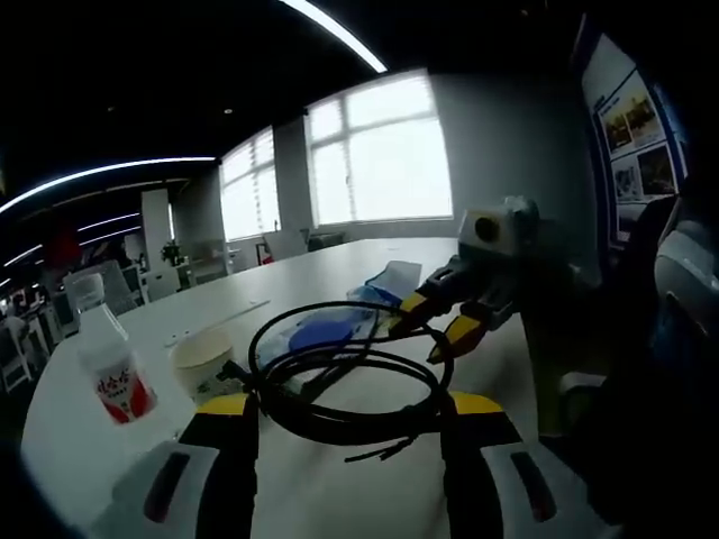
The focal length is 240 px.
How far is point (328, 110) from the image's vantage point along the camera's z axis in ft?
8.458

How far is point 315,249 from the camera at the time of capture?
2614 millimetres

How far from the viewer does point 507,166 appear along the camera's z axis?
168.7 cm

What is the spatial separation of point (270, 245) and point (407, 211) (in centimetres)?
147.4

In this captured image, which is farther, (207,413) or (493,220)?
(493,220)

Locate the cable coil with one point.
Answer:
[342,383]

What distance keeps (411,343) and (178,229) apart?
7.114 m

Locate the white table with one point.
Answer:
(67, 450)

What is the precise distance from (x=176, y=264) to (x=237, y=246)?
1534 millimetres

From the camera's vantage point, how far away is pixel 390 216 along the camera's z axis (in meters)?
2.572

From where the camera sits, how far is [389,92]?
2098mm

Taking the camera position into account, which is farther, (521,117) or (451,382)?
(521,117)

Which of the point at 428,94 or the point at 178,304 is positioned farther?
the point at 428,94

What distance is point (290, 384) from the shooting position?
23.3cm

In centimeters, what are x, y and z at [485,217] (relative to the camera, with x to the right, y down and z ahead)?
(13.7, -7.2, 21.5)

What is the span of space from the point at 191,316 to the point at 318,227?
2.745 meters

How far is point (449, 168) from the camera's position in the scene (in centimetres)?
200.8

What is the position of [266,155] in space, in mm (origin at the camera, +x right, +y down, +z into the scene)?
(-1485, -2198, 3390)

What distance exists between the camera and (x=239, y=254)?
367.8 cm
